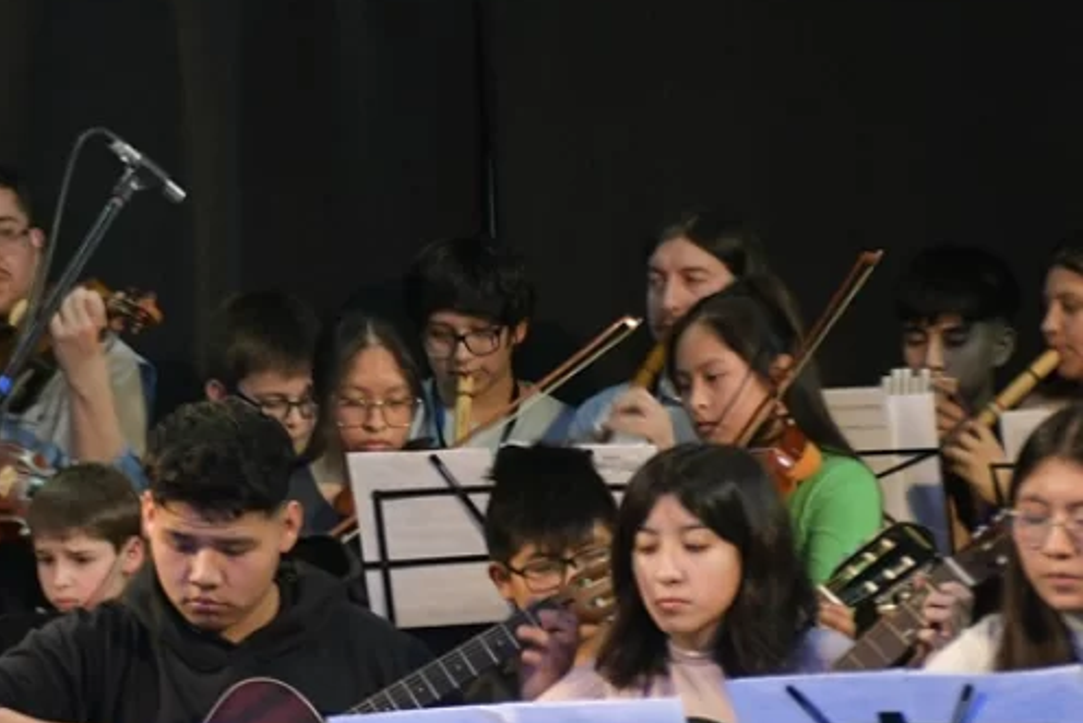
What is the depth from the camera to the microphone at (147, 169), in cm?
979.3
